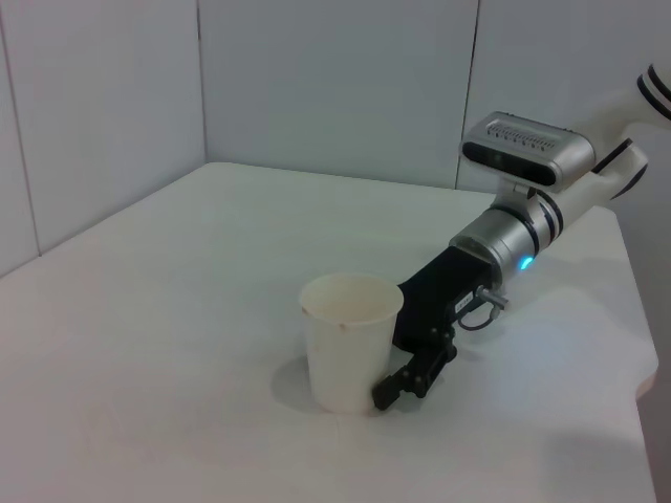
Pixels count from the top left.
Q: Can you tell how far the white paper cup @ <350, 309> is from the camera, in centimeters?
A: 45.1cm
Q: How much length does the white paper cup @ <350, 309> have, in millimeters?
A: 95mm
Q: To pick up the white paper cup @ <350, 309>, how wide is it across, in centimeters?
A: 5.8cm
